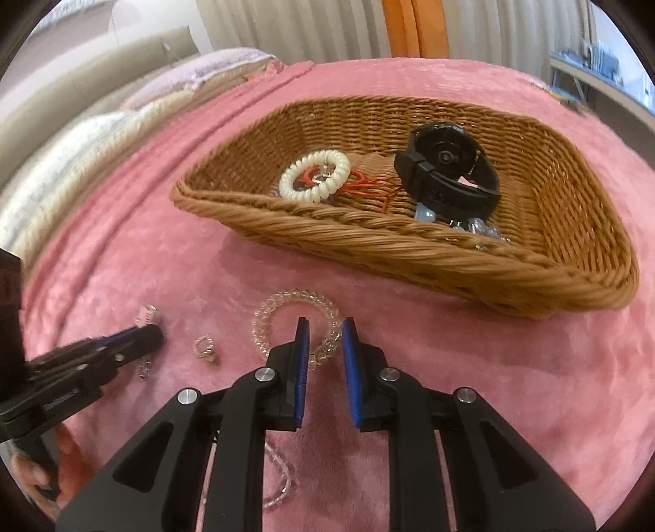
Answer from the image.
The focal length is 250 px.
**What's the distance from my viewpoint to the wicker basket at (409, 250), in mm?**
79 mm.

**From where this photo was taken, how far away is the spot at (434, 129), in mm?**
135 mm.

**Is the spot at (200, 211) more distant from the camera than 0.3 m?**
No.

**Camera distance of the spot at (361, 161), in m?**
0.220 m.

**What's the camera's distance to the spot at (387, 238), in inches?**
3.3 in.

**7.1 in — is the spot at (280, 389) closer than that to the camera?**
Yes.

